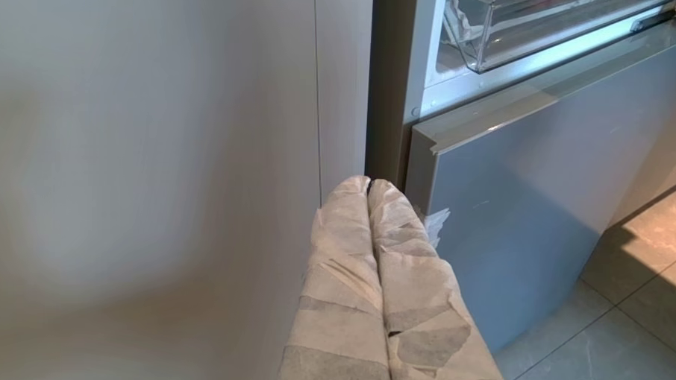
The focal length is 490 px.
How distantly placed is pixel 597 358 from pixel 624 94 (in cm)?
78.3

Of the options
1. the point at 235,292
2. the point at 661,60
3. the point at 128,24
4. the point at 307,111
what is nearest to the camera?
the point at 128,24

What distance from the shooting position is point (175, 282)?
551 millimetres

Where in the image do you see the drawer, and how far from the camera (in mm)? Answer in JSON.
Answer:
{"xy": [518, 38], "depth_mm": 660}

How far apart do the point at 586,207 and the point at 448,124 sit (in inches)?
20.08

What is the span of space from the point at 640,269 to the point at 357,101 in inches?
50.19

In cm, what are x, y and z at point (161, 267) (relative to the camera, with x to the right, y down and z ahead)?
(-19.6, 8.5, 52.6)

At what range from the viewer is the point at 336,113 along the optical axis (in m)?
0.55

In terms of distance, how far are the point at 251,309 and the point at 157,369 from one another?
0.14 m

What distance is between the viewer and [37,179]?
0.39 metres

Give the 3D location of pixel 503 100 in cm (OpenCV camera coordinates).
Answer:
(20.8, -11.3, 64.1)

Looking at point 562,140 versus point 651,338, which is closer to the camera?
point 562,140

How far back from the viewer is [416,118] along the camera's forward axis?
608mm

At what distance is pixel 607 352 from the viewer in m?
1.25

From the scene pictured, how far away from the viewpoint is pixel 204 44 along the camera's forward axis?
0.41 meters

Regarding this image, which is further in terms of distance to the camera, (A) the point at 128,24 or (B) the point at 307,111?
(B) the point at 307,111

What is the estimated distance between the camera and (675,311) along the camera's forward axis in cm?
134.2

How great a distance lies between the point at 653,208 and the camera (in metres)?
1.61
